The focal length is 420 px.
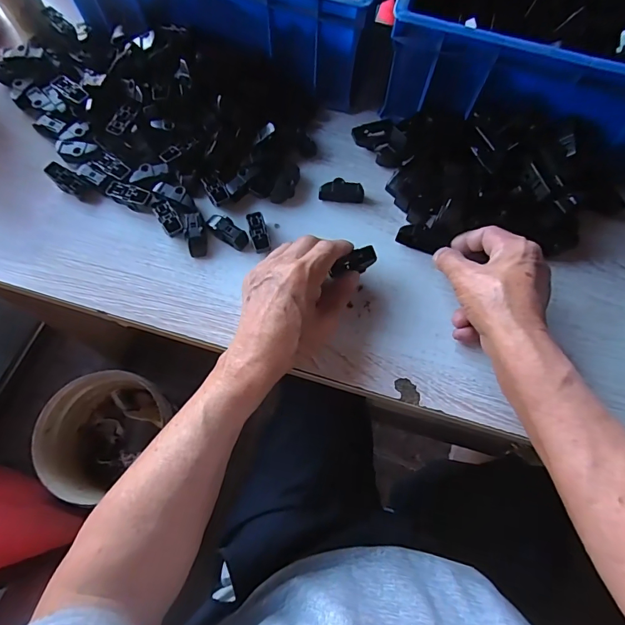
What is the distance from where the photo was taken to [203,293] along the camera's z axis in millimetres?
415

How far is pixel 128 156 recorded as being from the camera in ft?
1.45

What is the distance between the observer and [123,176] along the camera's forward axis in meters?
0.43

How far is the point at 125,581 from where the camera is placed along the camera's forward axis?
0.31 m

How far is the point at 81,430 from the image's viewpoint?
0.99 metres

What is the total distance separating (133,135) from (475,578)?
52.9 centimetres

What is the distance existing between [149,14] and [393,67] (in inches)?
10.36

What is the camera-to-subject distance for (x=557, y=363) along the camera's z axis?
297mm

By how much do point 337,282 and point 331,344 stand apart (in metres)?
0.06

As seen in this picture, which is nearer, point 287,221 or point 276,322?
point 276,322

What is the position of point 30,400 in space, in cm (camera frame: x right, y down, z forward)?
(-73.0, 22.8, 109.2)

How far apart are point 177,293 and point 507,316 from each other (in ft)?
0.98

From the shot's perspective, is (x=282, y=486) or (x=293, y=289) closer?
(x=293, y=289)

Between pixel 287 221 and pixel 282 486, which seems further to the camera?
pixel 282 486

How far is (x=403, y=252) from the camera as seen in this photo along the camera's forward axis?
427mm

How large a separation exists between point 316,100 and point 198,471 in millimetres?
404

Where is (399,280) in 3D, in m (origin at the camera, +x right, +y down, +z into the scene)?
(0.087, -0.032, 0.422)

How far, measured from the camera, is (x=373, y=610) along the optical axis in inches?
12.51

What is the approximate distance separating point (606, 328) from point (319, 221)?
30.2 centimetres

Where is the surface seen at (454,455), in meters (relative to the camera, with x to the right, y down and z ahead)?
(0.357, 0.360, 1.059)

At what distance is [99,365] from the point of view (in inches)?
44.75

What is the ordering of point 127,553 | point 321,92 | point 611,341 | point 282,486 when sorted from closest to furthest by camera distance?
point 127,553 < point 611,341 < point 321,92 < point 282,486

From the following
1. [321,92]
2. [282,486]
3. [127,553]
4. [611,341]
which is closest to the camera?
[127,553]
